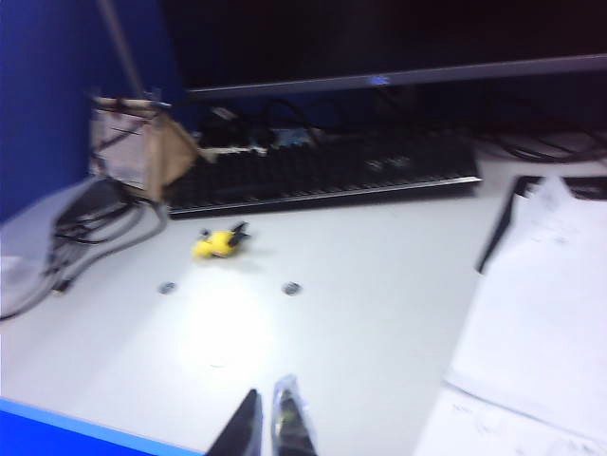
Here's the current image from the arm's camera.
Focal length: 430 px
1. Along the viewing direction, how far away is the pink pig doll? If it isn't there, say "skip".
skip
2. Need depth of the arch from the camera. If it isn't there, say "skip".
skip
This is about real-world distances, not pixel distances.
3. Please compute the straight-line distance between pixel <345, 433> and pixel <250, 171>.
About 413 mm
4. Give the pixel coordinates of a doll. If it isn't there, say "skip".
<220, 243>
